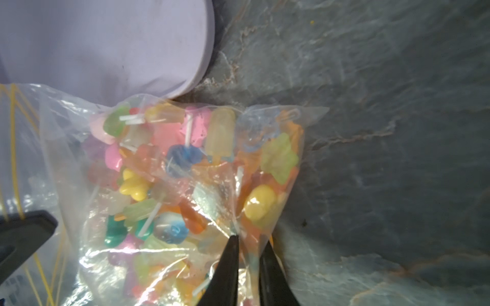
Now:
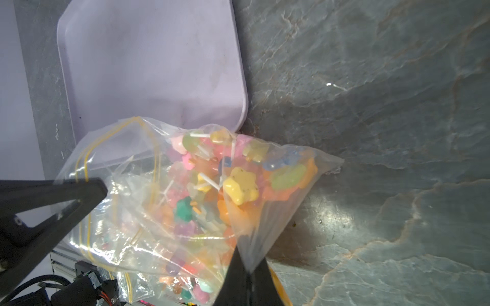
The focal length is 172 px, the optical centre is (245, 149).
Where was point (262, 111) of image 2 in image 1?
[242, 34]
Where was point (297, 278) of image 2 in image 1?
[310, 296]
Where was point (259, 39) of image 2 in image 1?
out of view
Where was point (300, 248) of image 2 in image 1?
[315, 257]
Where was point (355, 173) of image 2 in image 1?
[426, 131]
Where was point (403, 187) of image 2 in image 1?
out of view
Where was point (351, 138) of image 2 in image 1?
[423, 58]
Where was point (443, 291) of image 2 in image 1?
out of view
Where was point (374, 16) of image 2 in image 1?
out of view
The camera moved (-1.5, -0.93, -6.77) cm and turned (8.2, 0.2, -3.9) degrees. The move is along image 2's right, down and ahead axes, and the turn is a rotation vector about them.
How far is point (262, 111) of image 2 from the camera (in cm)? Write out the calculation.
Same point in image 1: (242, 34)
Lens distortion: small, but non-square pixels can throw off triangulation
Depth by eye ≈ 16.4 cm
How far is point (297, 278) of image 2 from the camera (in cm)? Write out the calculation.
Same point in image 1: (310, 296)
Lens distortion: small, but non-square pixels can throw off triangulation
Depth by eye ≈ 16.4 cm
